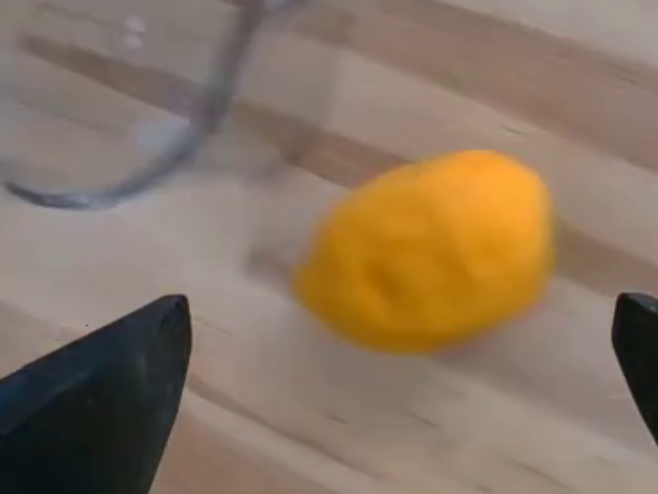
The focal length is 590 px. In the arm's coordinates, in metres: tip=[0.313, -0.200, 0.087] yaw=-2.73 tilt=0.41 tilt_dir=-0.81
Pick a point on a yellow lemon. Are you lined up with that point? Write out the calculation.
Yellow lemon: at (426, 265)
Where the gripper would land: (424, 295)
Error right in the picture ≈ 0.000 m
Error up in the picture ≈ 0.008 m
Picture right, in the arm's axes = (cos(yaw), sin(yaw)) = (cos(-2.73), sin(-2.73)) = (-0.916, -0.400)
Picture up, in the arm's axes = (-sin(yaw), cos(yaw)) = (0.400, -0.916)
Move = error right * picture right + error up * picture up = 0.000 * (-0.916, -0.400) + 0.008 * (0.400, -0.916) = (0.003, -0.007) m
Target = tip + move = (0.313, -0.200) + (0.003, -0.007) = (0.316, -0.207) m
Length of the move = sqrt(0.003^2 + (-0.007)^2) = 0.008 m
Lined up (within 0.02 m)? 0.008 < 0.02, so yes
